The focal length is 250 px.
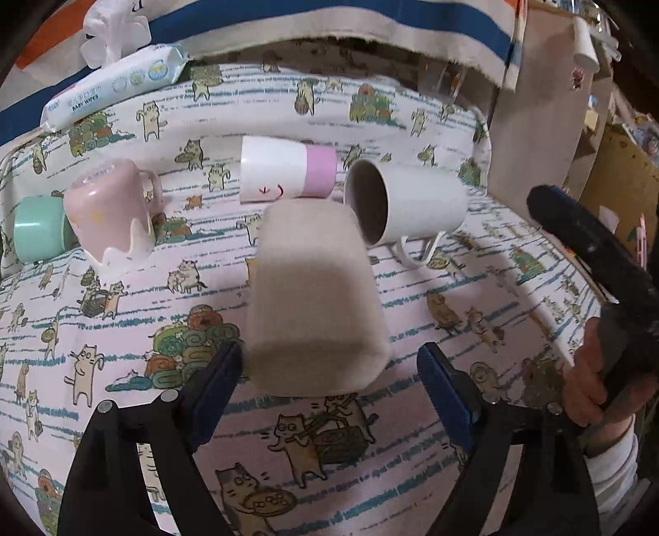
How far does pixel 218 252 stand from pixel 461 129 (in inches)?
18.98

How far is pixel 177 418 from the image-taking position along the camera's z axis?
0.060m

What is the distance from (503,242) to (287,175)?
304 mm

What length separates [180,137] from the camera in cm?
23.2

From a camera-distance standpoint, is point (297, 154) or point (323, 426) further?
point (297, 154)

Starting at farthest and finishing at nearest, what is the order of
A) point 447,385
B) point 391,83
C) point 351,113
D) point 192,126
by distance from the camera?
point 391,83
point 351,113
point 192,126
point 447,385

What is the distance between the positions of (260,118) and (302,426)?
0.316 m

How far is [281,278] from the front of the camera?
0.113 meters

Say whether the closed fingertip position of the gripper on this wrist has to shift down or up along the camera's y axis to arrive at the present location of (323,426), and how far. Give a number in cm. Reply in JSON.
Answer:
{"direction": "down", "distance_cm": 4.9}

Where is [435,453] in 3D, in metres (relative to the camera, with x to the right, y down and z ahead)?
(0.062, 0.103, 0.111)

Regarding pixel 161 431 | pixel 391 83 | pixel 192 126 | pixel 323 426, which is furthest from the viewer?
pixel 391 83

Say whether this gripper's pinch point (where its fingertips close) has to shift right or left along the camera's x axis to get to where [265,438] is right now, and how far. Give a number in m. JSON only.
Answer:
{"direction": "left", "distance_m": 0.034}

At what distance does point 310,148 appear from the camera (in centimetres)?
25.7

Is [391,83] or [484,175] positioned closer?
[391,83]

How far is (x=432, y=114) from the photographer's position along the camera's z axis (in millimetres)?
344

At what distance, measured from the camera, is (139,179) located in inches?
6.79

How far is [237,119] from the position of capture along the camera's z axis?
9.80 inches

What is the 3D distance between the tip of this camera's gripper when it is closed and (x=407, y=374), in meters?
0.063

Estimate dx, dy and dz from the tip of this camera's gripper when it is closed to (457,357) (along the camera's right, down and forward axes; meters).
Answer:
(0.095, 0.025, 0.030)

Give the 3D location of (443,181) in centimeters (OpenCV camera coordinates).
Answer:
(11.2, -9.1, 21.5)

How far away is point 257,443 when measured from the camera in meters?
0.110

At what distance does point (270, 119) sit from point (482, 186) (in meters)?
0.456

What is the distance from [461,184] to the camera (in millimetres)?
224

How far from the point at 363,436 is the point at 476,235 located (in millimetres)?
293

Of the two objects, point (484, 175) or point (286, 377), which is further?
point (484, 175)

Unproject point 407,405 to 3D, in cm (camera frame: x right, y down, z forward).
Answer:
(4.8, 7.9, 13.5)

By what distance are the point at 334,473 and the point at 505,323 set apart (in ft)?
0.619
